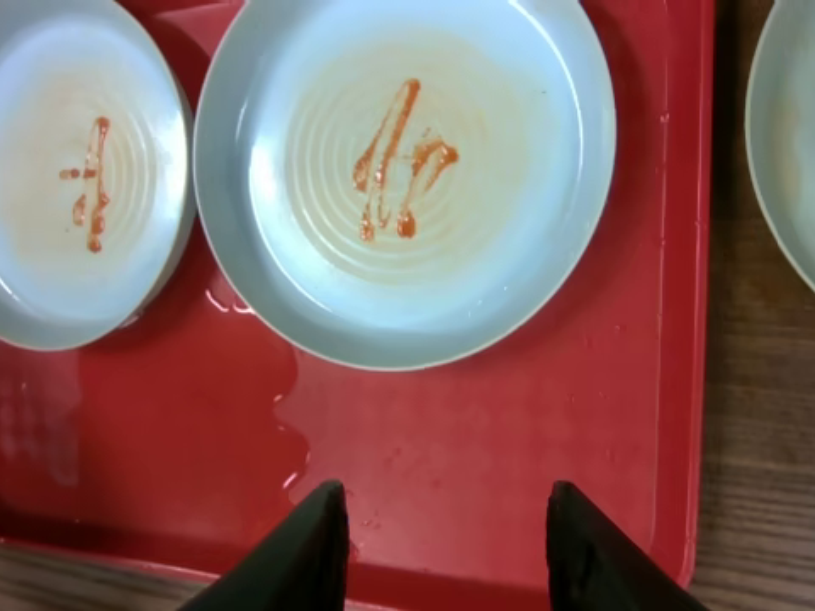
Measure how far the tray at pixel column 133, row 448 is from the gripper's fingertips. (in centimetres) 26.5 centimetres
